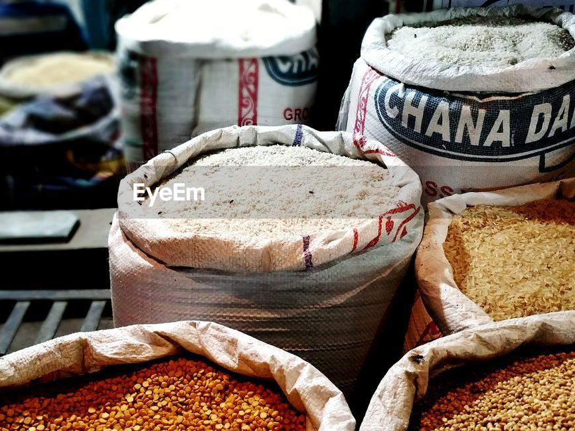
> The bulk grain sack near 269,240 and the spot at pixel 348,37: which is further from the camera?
The spot at pixel 348,37 is further away.
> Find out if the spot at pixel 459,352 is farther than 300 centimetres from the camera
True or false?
false
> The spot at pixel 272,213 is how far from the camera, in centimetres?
The spot at pixel 272,213 sits about 121.5 centimetres away.
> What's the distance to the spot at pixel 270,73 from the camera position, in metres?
Close to 1.512 metres.
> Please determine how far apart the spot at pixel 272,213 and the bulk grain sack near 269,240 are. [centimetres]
Close to 9.8 centimetres.
